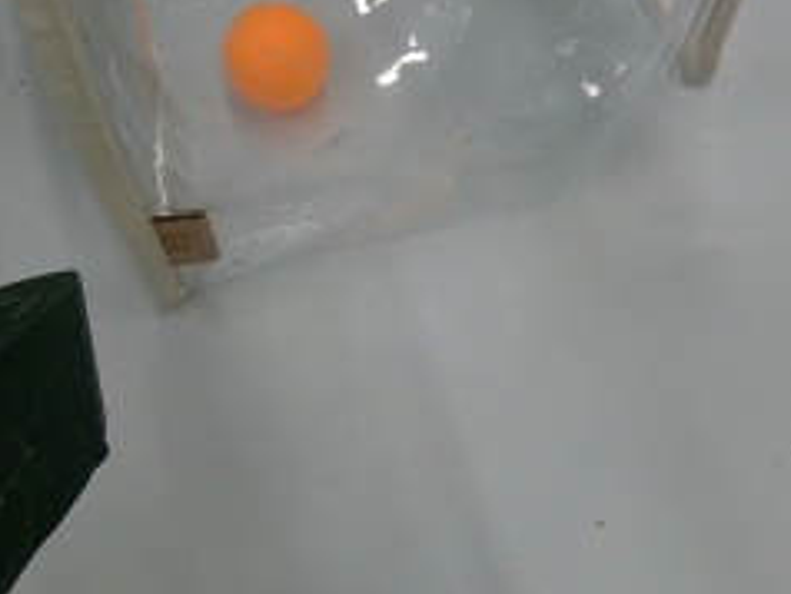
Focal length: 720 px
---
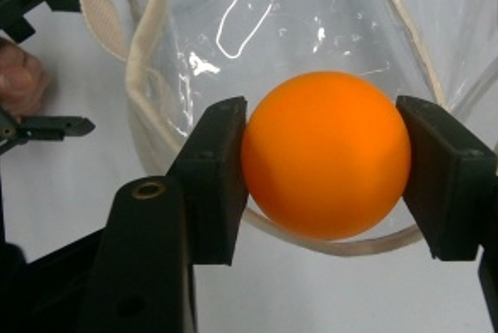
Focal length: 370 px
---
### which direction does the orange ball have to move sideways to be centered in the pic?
Left.

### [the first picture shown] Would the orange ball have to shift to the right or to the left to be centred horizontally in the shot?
Right.

